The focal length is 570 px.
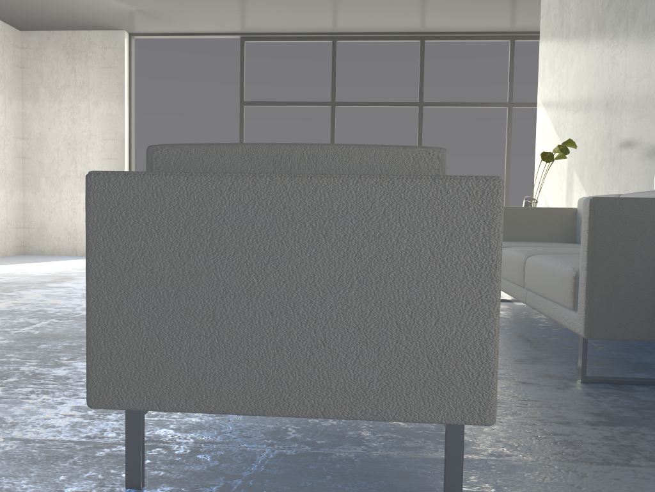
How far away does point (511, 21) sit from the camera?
573 cm

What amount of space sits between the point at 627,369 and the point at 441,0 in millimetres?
4203

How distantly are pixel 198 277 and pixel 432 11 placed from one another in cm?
519

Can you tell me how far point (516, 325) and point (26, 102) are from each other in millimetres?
5938

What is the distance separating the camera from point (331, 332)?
101 centimetres

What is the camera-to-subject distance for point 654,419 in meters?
1.49

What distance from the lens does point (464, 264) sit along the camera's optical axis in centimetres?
98

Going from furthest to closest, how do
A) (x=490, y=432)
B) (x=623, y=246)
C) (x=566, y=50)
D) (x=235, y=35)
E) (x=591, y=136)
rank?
(x=235, y=35) → (x=566, y=50) → (x=591, y=136) → (x=623, y=246) → (x=490, y=432)

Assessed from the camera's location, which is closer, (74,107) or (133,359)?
(133,359)

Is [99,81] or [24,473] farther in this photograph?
[99,81]

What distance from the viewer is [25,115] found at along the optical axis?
636cm

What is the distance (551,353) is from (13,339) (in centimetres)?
212

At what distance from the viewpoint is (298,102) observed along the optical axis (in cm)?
630

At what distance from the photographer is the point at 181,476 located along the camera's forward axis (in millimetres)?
1123

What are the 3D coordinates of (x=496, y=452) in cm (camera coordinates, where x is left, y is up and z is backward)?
(-38, -46, -126)

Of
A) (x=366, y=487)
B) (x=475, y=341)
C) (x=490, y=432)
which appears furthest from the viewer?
(x=490, y=432)

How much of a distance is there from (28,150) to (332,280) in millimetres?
6455

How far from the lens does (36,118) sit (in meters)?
6.36

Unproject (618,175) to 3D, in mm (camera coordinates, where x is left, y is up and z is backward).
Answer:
(-1760, 428, -3435)

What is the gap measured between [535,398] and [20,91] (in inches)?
259

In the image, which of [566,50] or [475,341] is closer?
[475,341]

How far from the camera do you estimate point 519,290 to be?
98.5 inches

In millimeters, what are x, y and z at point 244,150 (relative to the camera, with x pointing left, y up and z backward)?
(157, 179, -1065)
